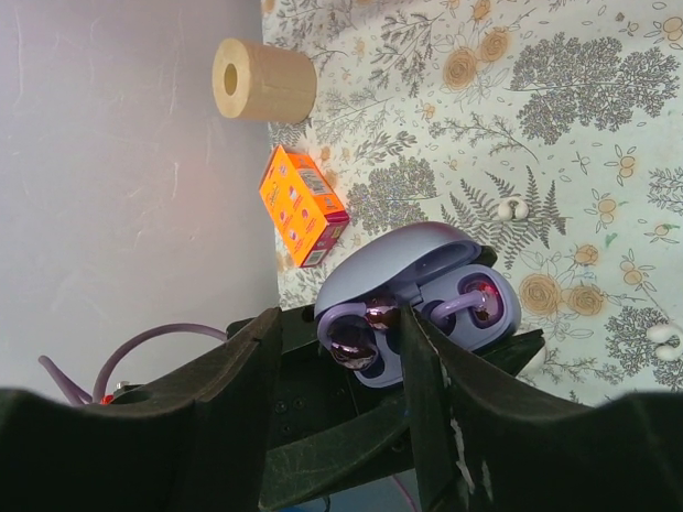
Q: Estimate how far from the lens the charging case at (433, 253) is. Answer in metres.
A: 0.145 metres
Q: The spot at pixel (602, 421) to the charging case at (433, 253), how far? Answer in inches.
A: 4.2 inches
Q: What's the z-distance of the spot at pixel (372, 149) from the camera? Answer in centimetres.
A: 54.7 centimetres
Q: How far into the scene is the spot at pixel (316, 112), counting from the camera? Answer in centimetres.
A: 62.4 centimetres
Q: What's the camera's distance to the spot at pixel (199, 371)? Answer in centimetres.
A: 8.9 centimetres
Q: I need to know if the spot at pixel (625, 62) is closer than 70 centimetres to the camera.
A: Yep
